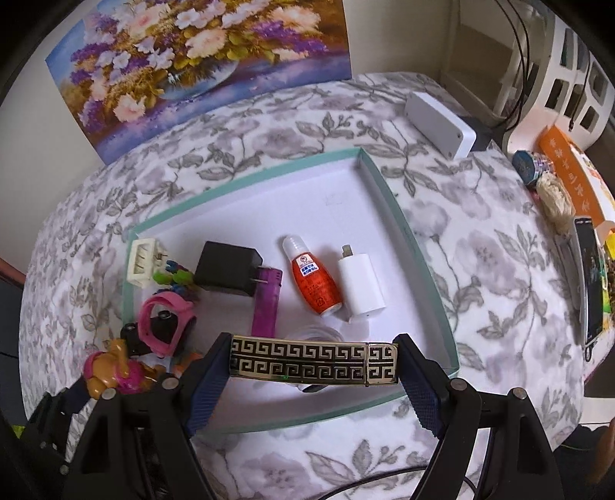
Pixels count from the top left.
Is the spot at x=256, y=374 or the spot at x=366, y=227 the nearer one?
The spot at x=256, y=374.
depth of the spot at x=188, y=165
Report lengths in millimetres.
293mm.
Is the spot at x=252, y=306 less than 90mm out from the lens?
No.
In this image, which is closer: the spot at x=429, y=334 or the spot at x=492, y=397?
The spot at x=492, y=397.
